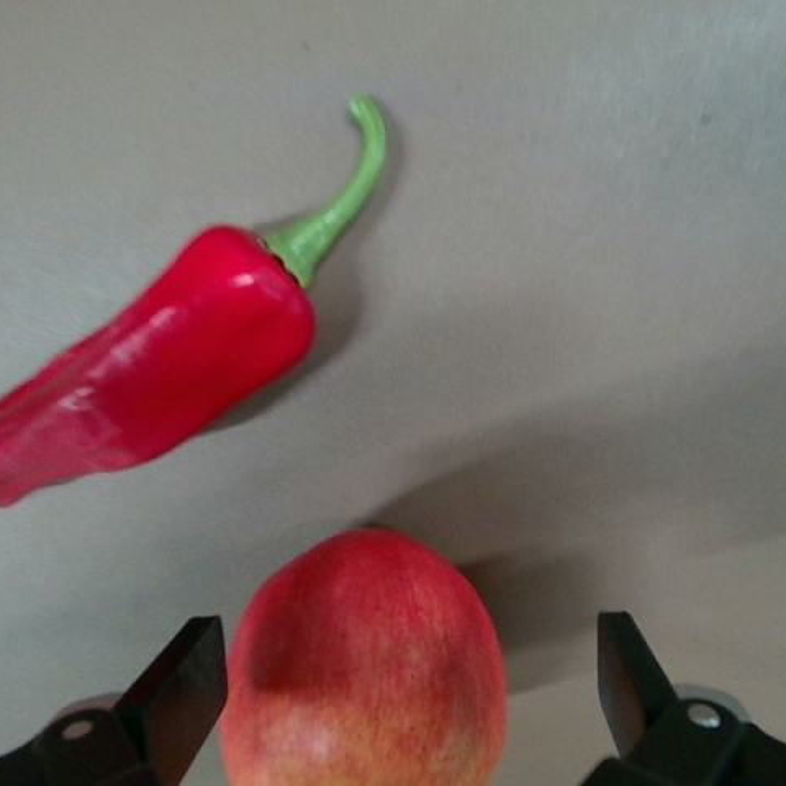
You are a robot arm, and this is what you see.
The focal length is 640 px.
Seen from the camera, does reaching the red chili at 140,385 from its left put the hand between the red-orange fruit at 365,654 and the red chili at 140,385? Answer: no
If the camera were centred on the red chili at 140,385 and should pan to centre the red-orange fruit at 365,654, which pan direction would be an error, right or left? Answer: left
